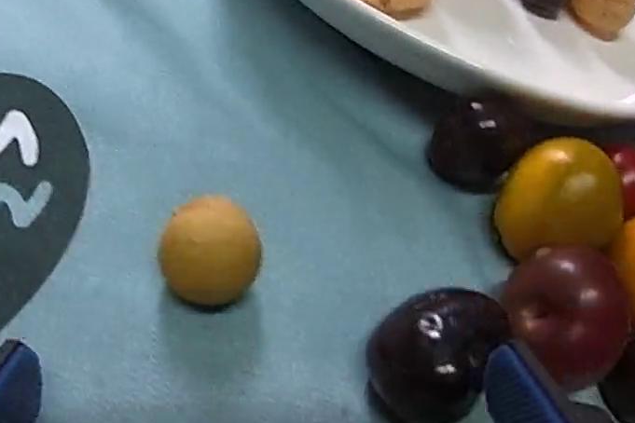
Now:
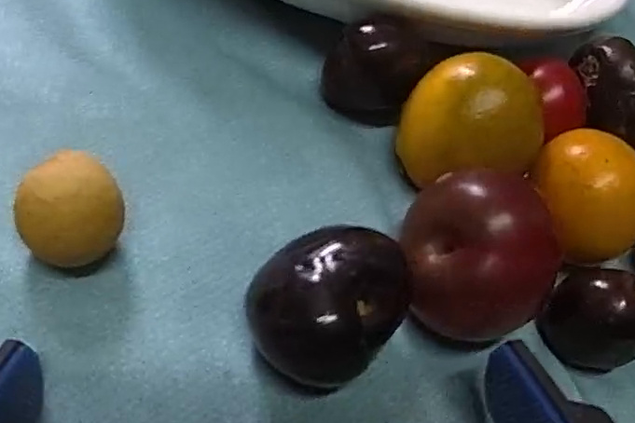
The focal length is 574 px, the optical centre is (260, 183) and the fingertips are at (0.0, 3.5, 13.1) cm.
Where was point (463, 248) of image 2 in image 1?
[555, 316]
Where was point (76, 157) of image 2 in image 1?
[226, 205]
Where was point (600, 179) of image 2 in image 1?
out of view
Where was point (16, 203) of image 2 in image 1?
[163, 242]
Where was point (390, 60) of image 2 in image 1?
[497, 138]
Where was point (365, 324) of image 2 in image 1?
[474, 376]
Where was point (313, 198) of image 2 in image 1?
[422, 258]
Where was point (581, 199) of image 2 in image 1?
out of view
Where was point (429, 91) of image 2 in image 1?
[530, 172]
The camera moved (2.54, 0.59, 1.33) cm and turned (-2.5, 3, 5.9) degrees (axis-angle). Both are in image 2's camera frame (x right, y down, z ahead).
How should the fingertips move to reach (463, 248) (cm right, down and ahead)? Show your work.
In image 1: (555, 316)
Lens distortion: too large to triangulate
Depth by eye ≈ 11.3 cm
Right of the camera ≈ 4.2 cm
Down from the camera ≈ 1.3 cm
From the fingertips = (right, down, depth) - fingertips = (4.2, 1.3, 11.3) - (0.0, 3.5, 13.1) = (4.2, -2.2, -1.8) cm
Between the fingers? no
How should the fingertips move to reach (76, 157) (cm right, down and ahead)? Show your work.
In image 1: (226, 205)
Lens distortion: small
With the camera's turn undone = (226, 205) rotated by (2.5, -3, -5.9) degrees = (197, 185)
Shift in x = 197 - 76 = 121 px
Pixels from centre = 197 - 260 = -63 px
Depth = (focal length * move right - pixels from centre * move ahead) / shift = (574 * 2.54 - (-63) * 1.33) / 121 = (1457.96 - (-83.79)) / 121 = 1541.75 / 121 = 12.7 cm
Right of the camera = (x - centre x) * depth / focal length = (76 - 260) * 12.7 / 574 = -4.1 cm
Down from the camera = (y - centre y) * depth / focal length = (157 - 183) * 12.7 / 574 = -0.6 cm
From the fingertips = (right, down, depth) - fingertips = (-4.1, -0.6, 12.7) - (0.0, 3.5, 13.1) = (-4.1, -4.1, -0.4) cm
Between the fingers? no
